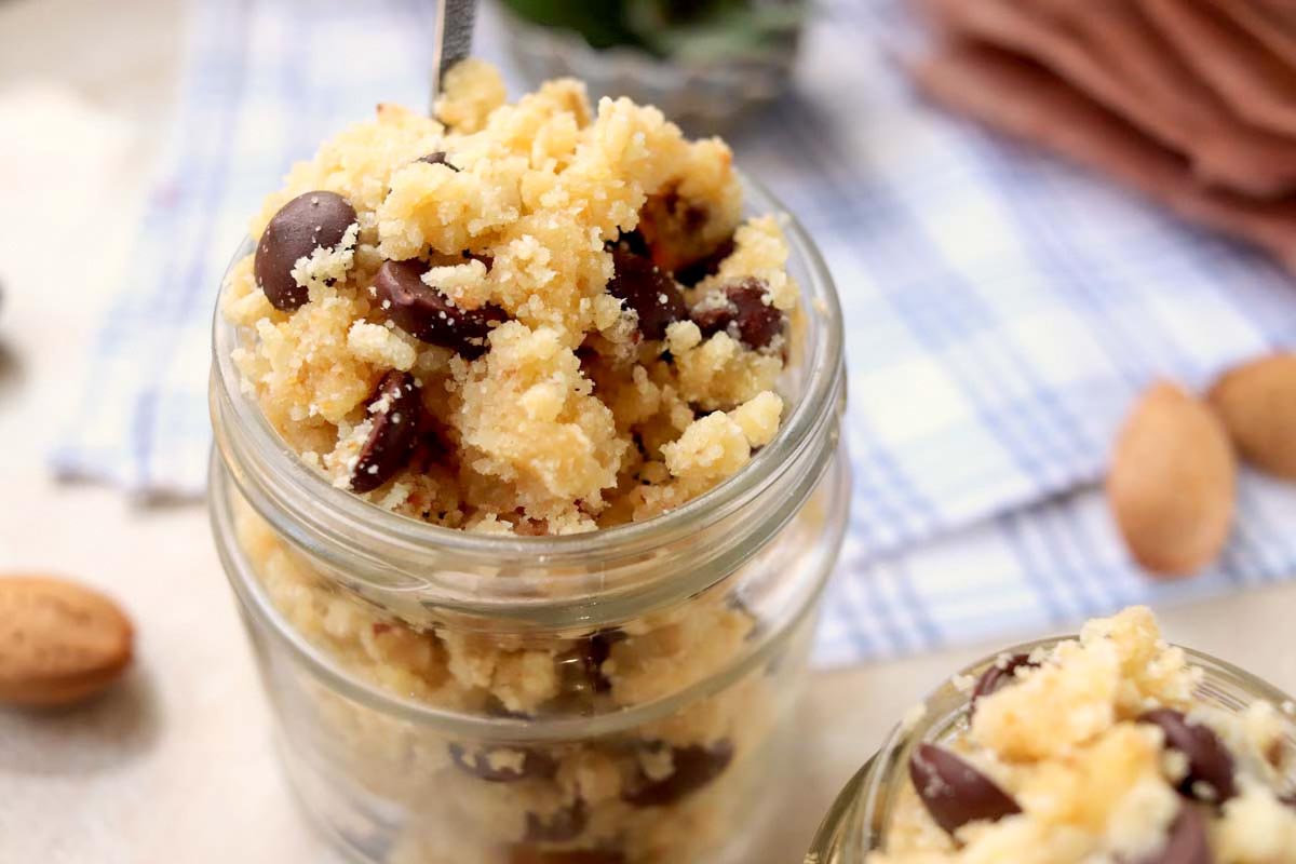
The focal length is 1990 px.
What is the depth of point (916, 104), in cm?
38.0
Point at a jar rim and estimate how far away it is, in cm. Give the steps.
Pixel: (486, 551)
Edge pixels: (253, 504), (838, 416)
Apparent size = √((838 - 253)² + (504 - 416)²) = 592 px
Actual size ≈ 6.2 cm
Depth = focal length · actual size / apparent size = 1990 · 6.2 / 592 = 20.8 cm
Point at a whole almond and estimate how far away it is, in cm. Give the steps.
Pixel: (1172, 482)
Edge pixels: (1169, 383), (1177, 572)
Apparent size = √((1177 - 1169)² + (572 - 383)²) = 189 px
Actual size ≈ 2.7 cm
Depth = focal length · actual size / apparent size = 1990 · 2.7 / 189 = 28.4 cm
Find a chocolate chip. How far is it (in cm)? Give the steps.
Pixel: (432, 310)
Edge pixels: (375, 277), (485, 342)
Apparent size = √((485 - 375)² + (342 - 277)²) = 128 px
Actual size ≈ 1.3 cm
Depth = focal length · actual size / apparent size = 1990 · 1.3 / 128 = 20.2 cm
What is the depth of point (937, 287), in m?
0.337
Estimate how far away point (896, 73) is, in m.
0.387
